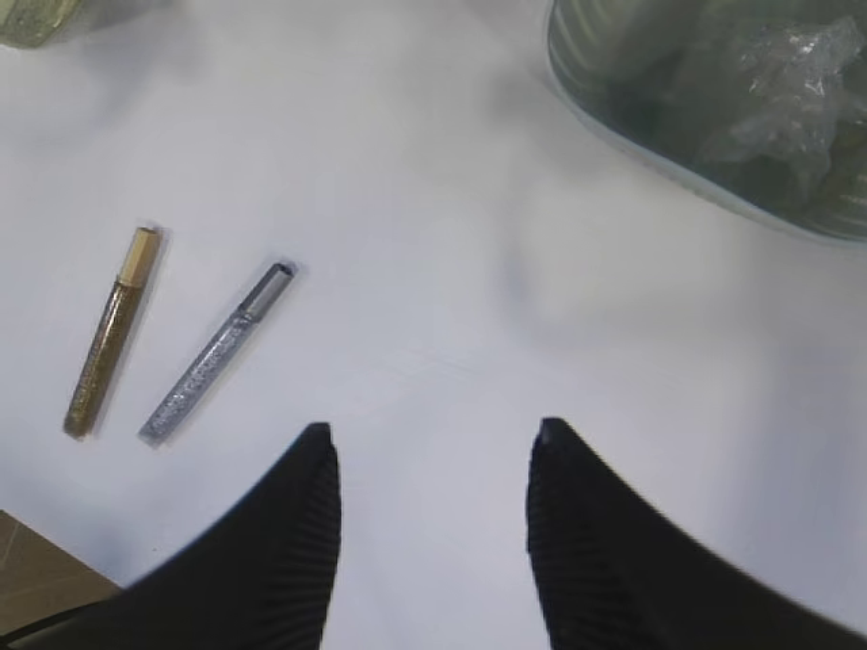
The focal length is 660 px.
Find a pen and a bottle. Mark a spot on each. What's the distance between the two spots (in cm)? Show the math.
Pen: at (236, 331), depth: about 35.9 cm
Bottle: at (29, 20), depth: about 36.6 cm
Offset across the image: about 20.5 cm
Depth offset = 36.6 - 35.9 = 0.7 cm
Straight-line distance = sqrt(offset across the image^2 + depth offset^2) = sqrt(20.5^2 + 0.7^2) = 20.5 cm
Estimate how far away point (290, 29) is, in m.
0.355
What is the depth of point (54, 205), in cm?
39.6
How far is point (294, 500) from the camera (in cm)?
8.9
